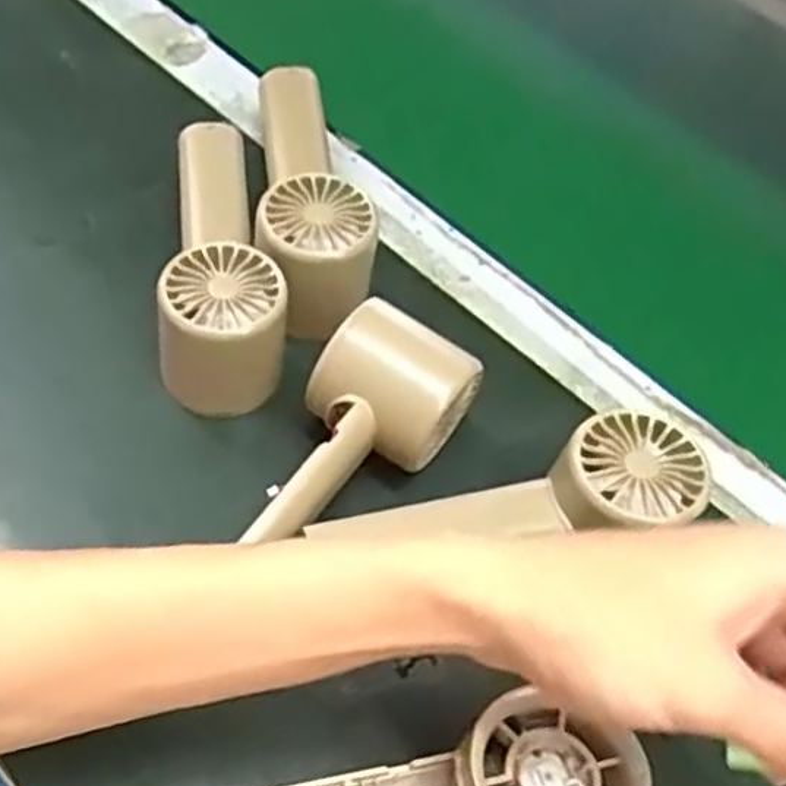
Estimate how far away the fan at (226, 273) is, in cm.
42.6
